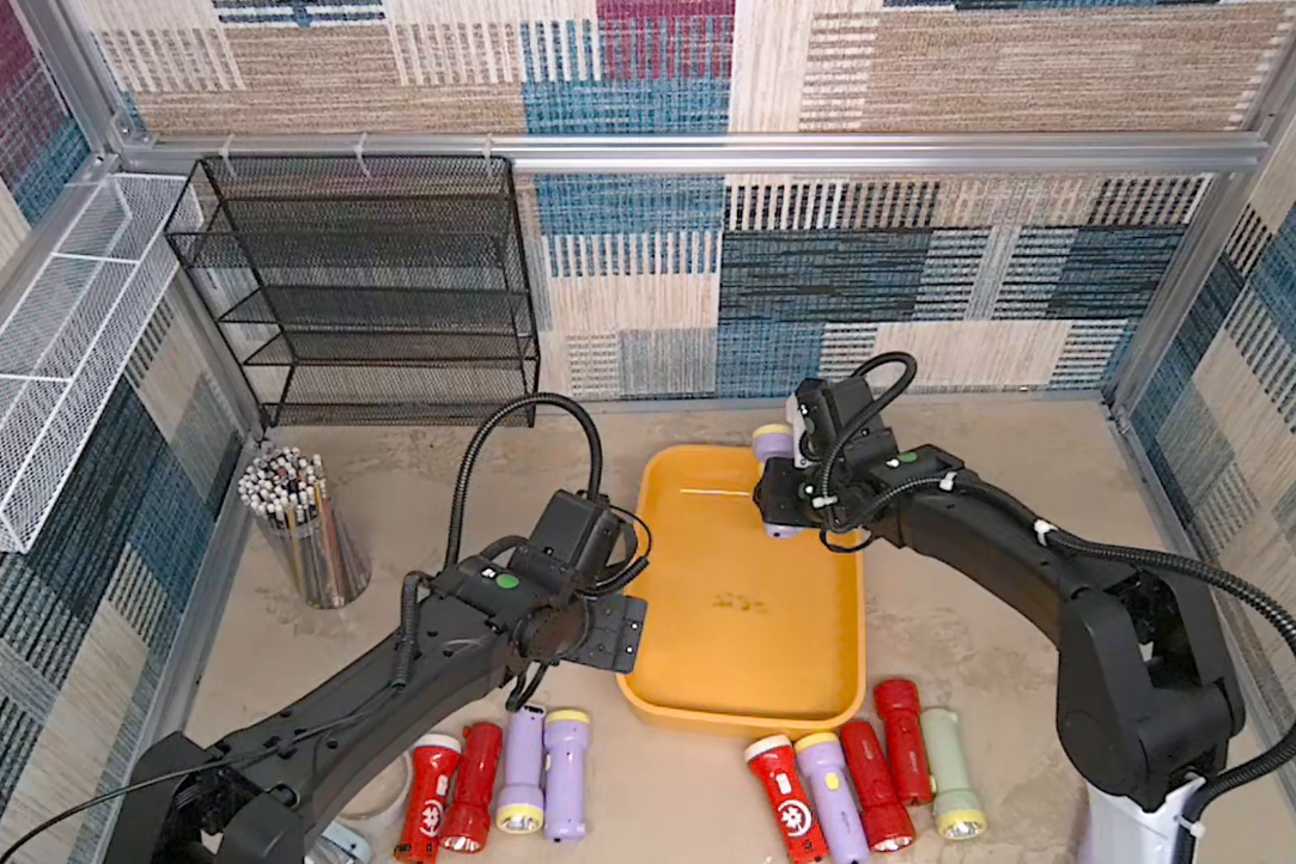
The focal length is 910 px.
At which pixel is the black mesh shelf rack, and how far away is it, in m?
(354, 292), 1.114 m
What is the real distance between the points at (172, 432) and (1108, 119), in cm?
110.4
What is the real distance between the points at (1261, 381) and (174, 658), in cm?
125.8
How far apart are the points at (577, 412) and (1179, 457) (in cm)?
83.5
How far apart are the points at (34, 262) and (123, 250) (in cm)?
10.5
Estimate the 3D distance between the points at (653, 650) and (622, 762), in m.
0.13
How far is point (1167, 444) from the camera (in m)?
1.17
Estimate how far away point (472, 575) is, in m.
0.62
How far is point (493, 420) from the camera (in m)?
0.71
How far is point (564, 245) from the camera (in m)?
1.08
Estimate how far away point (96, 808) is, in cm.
91.5
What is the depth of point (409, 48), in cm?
88.1
